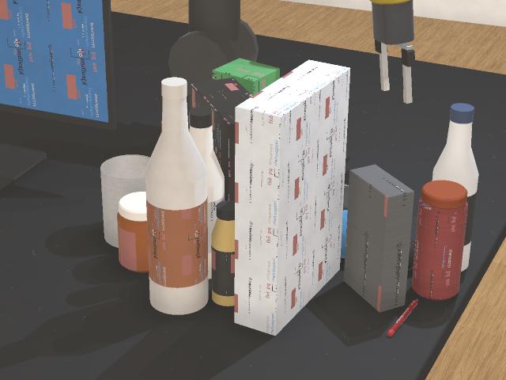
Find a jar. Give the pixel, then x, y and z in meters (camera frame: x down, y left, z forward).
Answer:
(439, 240), at (0.064, -0.236, 1.375)

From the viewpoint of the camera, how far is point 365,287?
1413mm

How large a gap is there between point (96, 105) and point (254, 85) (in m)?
0.248

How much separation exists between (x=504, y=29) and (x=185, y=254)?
353.5 cm

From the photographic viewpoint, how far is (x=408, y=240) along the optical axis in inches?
53.75

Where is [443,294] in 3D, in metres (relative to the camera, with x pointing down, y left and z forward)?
(0.135, -0.248, 1.410)

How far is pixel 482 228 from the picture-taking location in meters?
1.601

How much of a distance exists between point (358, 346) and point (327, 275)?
15.1 cm

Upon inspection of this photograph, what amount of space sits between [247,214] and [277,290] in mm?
104

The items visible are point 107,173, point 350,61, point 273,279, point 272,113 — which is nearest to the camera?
point 272,113

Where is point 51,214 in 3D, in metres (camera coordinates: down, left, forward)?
(0.036, 0.301, 1.628)

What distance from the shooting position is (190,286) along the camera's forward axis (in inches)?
53.99

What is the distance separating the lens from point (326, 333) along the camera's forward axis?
135.0 centimetres

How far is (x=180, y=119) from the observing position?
4.239ft

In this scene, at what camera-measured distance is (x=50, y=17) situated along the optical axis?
1.587 m

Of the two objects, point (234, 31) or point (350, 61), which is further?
point (350, 61)

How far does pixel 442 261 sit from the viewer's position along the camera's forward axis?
138.8 cm

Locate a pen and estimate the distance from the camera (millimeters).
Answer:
(402, 317), 1371 millimeters

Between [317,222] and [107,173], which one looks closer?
[317,222]
